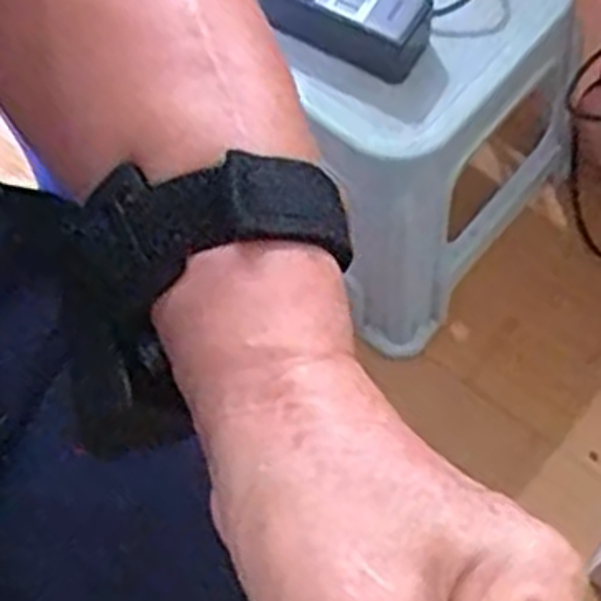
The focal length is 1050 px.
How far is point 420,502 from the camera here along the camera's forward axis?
23.3 centimetres

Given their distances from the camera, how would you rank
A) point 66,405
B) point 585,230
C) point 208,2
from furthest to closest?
point 585,230, point 66,405, point 208,2

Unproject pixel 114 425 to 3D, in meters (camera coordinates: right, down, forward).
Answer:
(-0.067, 0.045, 0.384)

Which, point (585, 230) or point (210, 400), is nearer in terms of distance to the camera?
point (210, 400)

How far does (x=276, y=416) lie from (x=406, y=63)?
1.985ft

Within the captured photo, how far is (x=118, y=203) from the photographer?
0.926ft

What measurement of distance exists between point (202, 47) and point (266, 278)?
0.071 metres

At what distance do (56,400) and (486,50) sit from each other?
56.5 cm

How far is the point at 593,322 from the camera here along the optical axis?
1.059 meters

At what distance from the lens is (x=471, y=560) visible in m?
0.228

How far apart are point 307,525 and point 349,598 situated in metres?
0.019

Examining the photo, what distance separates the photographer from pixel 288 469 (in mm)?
239

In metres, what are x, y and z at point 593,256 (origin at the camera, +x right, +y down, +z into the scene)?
(0.301, -0.045, 1.059)

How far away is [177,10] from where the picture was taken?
292mm

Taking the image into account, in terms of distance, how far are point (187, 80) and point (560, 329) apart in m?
0.842

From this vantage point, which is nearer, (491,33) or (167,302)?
(167,302)

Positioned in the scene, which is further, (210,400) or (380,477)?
(210,400)

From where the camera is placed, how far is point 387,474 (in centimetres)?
23.6

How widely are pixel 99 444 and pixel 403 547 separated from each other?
186 mm

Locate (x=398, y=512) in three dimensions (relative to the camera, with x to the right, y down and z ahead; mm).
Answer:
(22, 47, 231)

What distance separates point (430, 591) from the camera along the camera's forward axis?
0.225 metres

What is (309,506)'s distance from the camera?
0.231 meters

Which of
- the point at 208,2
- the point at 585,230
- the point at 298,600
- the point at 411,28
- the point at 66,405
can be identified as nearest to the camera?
the point at 298,600
